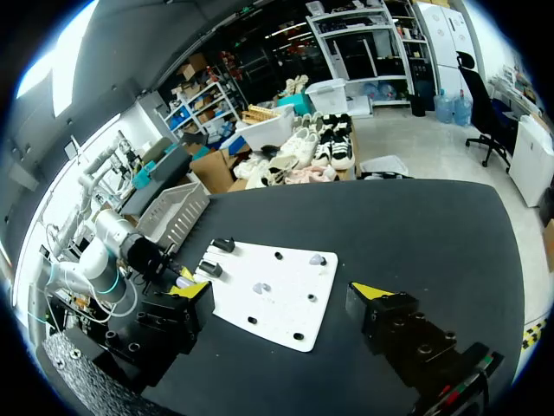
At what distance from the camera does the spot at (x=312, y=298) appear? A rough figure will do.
About 24 centimeters.
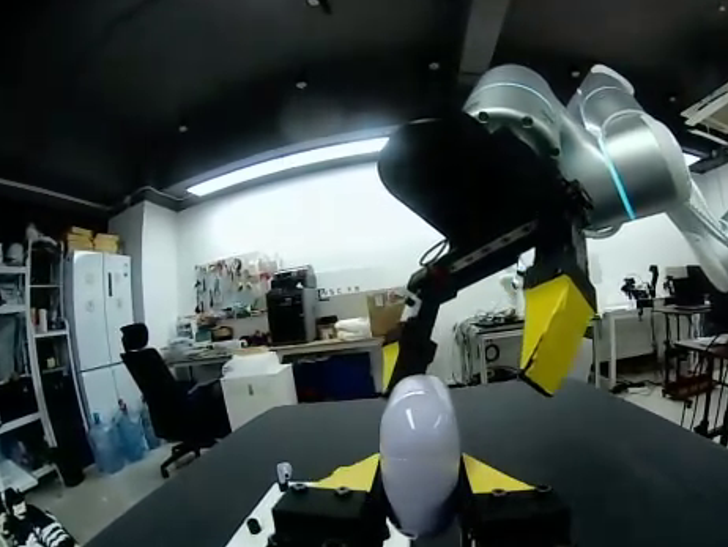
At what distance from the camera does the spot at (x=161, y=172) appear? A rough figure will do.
About 327 centimeters.
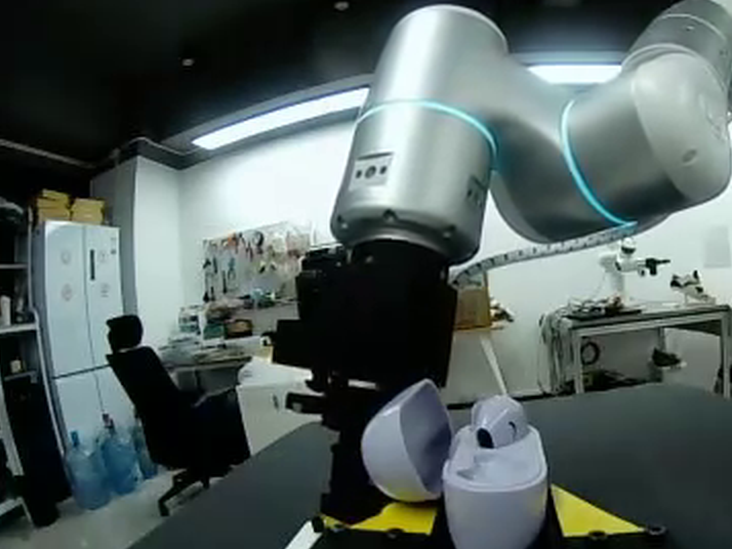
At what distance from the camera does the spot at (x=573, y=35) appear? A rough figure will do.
About 252 centimeters.
